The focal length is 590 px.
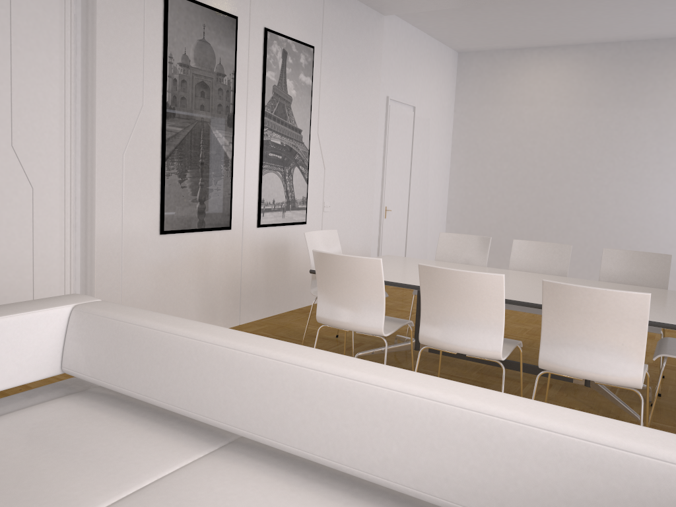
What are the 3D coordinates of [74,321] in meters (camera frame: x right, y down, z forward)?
(-0.96, 0.29, 2.15)

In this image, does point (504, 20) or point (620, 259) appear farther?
point (504, 20)

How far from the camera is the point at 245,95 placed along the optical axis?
16.6ft

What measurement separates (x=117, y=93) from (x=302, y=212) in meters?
2.38

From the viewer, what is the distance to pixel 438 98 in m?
9.06

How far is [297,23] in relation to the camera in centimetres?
558

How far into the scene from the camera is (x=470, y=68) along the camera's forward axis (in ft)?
31.1

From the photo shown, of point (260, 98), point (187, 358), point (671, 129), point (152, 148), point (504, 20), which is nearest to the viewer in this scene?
point (187, 358)

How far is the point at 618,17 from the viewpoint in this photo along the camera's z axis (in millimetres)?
7195

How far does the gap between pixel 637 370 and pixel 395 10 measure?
206 inches

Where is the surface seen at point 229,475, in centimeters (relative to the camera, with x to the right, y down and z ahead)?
(-30, 66, 164)

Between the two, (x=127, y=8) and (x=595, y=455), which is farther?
(x=127, y=8)

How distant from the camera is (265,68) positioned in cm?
523

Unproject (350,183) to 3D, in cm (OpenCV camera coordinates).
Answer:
(14, -66, 672)

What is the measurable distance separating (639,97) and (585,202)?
162cm

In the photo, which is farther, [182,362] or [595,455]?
[182,362]

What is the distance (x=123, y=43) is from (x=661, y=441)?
3.89m

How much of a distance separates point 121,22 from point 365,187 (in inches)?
145

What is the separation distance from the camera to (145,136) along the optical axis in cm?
420

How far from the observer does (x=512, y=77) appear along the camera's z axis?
9.16 m

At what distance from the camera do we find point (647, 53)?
817 cm

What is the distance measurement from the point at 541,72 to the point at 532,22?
4.85 feet

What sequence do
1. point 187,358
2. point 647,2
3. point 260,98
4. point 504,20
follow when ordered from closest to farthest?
point 187,358
point 260,98
point 647,2
point 504,20
